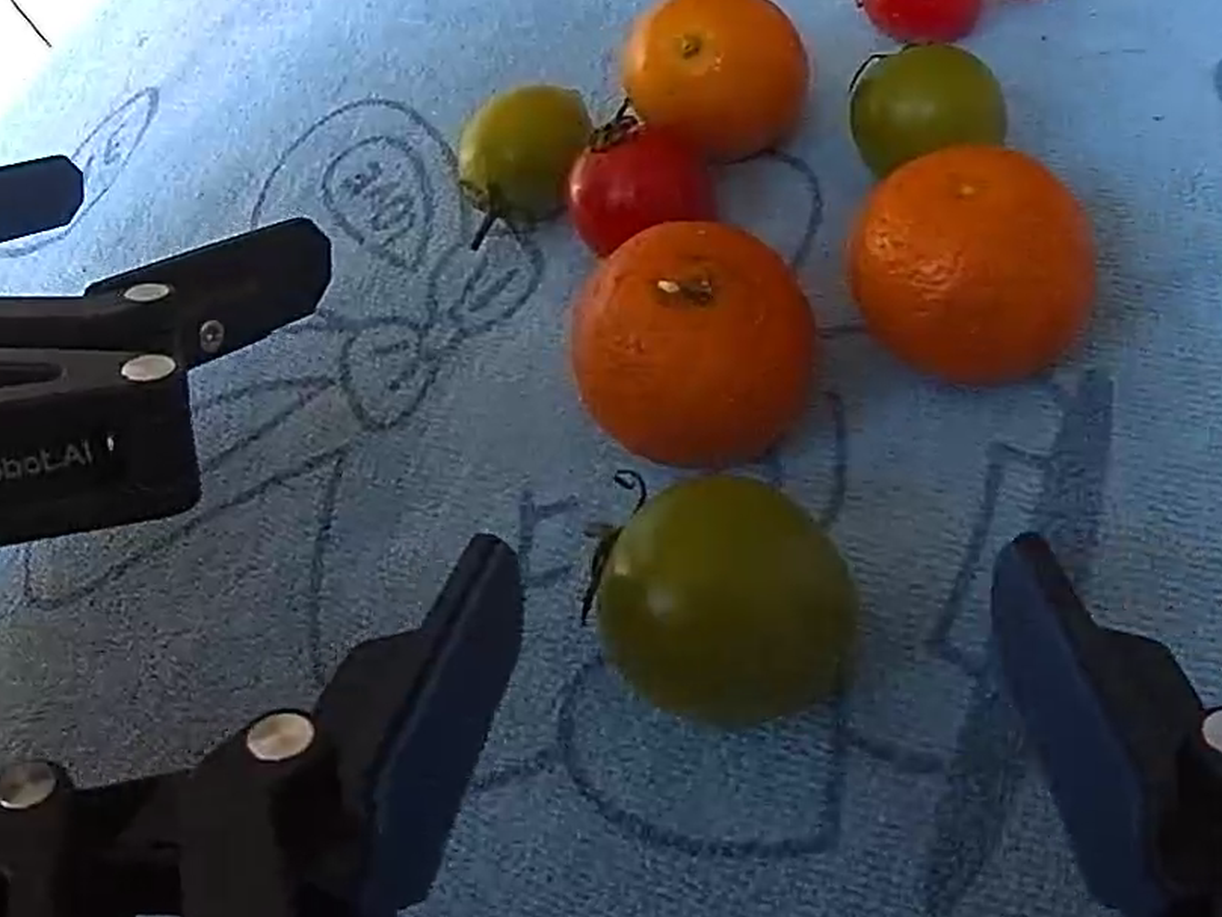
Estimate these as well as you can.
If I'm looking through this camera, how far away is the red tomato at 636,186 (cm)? around 16 centimetres
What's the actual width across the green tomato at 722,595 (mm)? around 34 millimetres
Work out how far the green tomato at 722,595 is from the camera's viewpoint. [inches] around 4 inches
